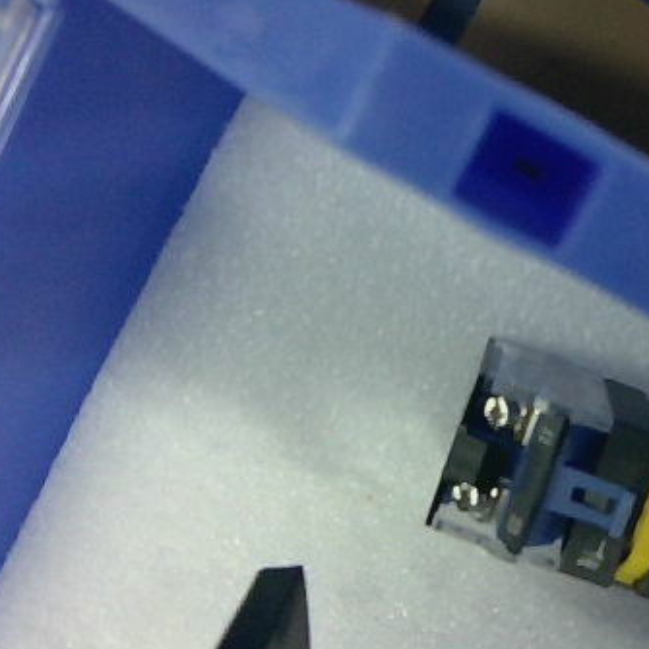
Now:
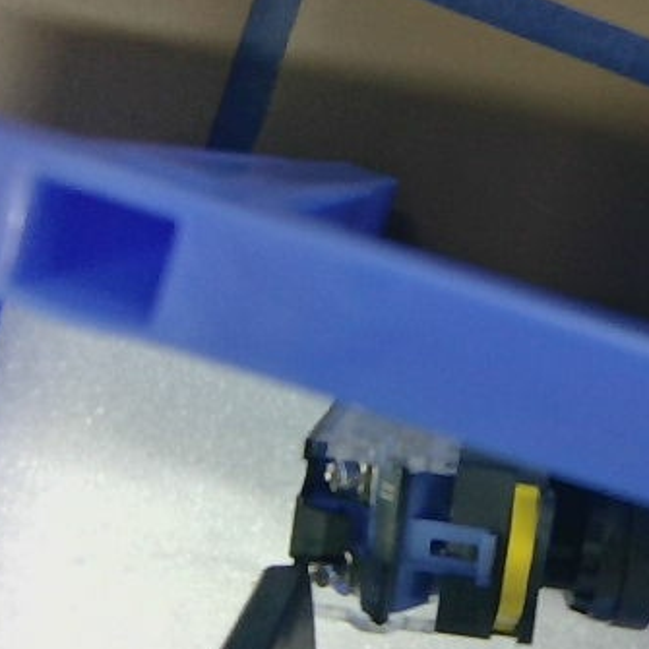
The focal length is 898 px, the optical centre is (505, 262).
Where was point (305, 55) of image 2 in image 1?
[495, 15]
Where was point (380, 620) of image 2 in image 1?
[515, 551]
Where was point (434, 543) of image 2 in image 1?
[576, 491]
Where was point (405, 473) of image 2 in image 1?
[566, 422]
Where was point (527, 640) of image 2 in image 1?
[648, 595]
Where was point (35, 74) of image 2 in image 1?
out of view
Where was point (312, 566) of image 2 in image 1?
[457, 491]
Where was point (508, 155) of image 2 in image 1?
out of view
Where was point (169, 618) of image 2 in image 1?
[284, 515]
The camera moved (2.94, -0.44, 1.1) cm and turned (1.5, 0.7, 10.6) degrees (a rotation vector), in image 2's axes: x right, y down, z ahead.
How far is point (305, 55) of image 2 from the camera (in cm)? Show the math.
Match in image 1: (495, 15)
Lens distortion: small
Corrected for the turn = (495, 15) rotated by (-1.5, -0.7, -10.6) degrees = (441, 47)
Shift in x = 441 - 305 = 136 px
Pixels from centre = 441 - 505 = -64 px
Depth = (focal length * move right - pixels from centre * move ahead) / shift = (898 * 2.94 - (-64) * 1.1) / 136 = (2640.12 - (-70.4)) / 136 = 2710.52 / 136 = 19.9 cm
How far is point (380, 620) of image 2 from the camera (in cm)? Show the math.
Match in image 1: (515, 551)
Lens distortion: small
Corrected for the turn = (515, 551) rotated by (-1.5, -0.7, -10.6) degrees = (560, 571)
Shift in x = 560 - 380 = 180 px
Pixels from centre = 560 - 505 = 55 px
Depth = (focal length * move right - pixels from centre * move ahead) / shift = (898 * 2.94 - 55 * 1.1) / 180 = (2640.12 - 60.5) / 180 = 2579.62 / 180 = 14.3 cm
